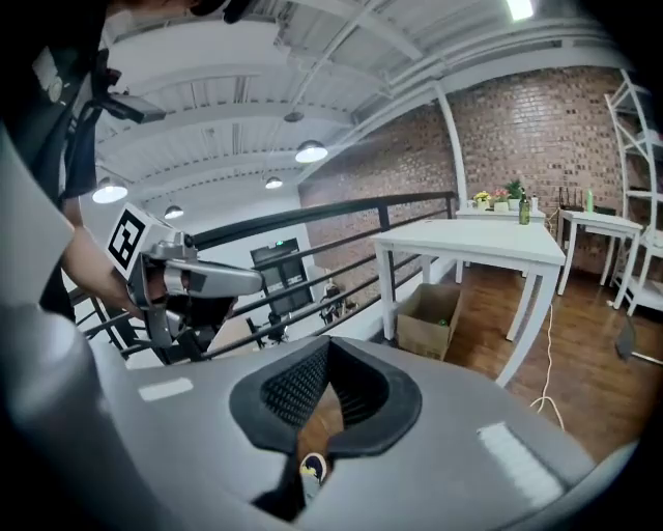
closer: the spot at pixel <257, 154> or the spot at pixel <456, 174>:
The spot at pixel <456, 174>.
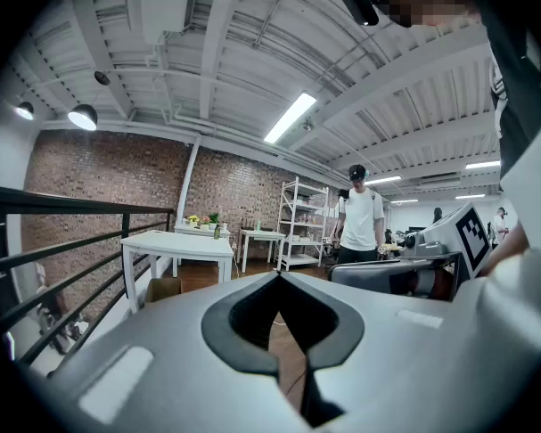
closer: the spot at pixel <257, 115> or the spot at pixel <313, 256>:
The spot at pixel <257, 115>.
